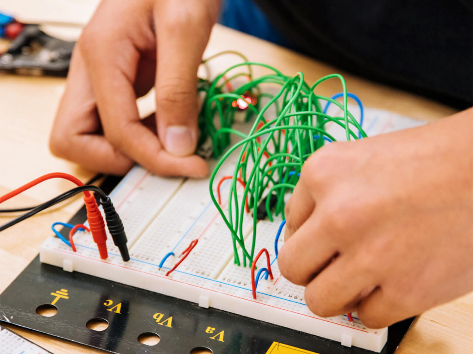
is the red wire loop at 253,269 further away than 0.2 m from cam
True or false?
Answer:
True
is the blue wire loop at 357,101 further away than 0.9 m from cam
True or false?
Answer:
False
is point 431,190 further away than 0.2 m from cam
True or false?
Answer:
True
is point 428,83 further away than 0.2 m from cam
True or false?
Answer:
True
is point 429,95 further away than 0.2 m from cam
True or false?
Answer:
True
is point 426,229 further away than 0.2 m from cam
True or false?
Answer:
True
